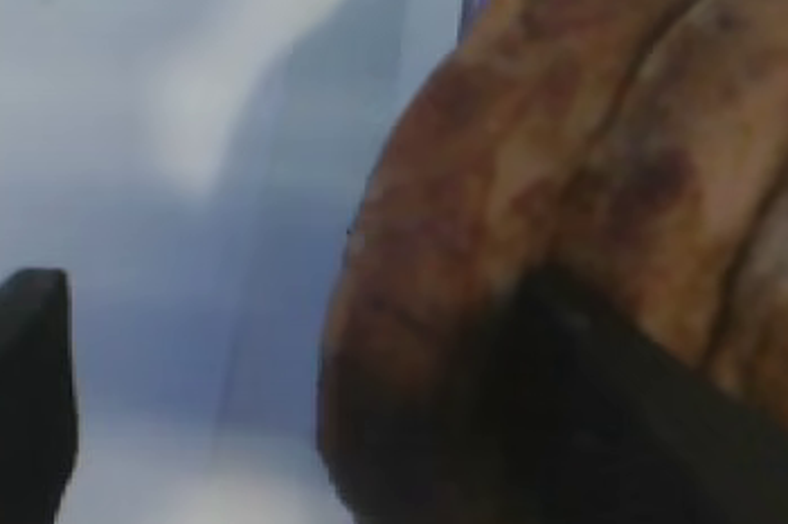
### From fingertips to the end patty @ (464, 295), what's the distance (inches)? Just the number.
0.9

